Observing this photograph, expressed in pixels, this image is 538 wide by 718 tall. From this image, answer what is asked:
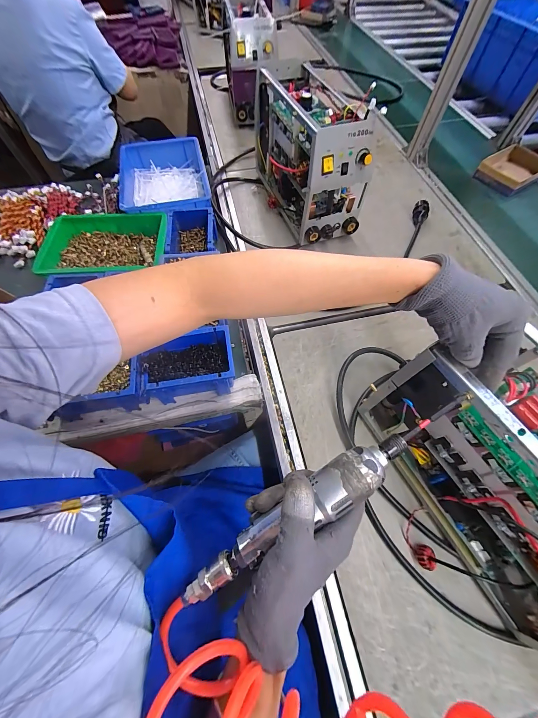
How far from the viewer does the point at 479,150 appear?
0.962 metres

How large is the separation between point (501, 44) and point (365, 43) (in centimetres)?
82.9

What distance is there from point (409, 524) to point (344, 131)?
2.247 ft

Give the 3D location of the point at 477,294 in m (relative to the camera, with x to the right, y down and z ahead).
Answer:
(0.177, -0.055, 0.227)

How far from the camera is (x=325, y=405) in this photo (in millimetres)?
501

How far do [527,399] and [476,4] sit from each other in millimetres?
899

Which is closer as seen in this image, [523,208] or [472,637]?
[472,637]

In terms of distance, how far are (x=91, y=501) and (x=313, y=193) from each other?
0.624m

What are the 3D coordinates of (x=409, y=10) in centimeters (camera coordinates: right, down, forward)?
(91.0, -226.5, 173.2)

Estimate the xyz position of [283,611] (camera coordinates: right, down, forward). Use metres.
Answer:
(0.011, 0.197, 0.208)

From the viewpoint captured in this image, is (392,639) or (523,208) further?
(523,208)

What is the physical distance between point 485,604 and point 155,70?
6.517ft

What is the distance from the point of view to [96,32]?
843 mm

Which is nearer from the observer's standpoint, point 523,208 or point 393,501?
point 393,501

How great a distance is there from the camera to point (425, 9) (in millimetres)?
1711

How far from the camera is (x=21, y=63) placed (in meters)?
0.848

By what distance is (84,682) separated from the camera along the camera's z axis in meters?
0.159

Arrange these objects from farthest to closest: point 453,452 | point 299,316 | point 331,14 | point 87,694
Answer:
1. point 331,14
2. point 299,316
3. point 453,452
4. point 87,694

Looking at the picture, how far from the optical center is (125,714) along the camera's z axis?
0.168 metres

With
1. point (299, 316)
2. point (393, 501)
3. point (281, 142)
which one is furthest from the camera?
point (281, 142)

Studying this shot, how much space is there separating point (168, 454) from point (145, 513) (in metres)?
0.537

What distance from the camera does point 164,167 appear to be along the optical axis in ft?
2.517

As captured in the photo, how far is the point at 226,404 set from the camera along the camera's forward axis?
0.466 m
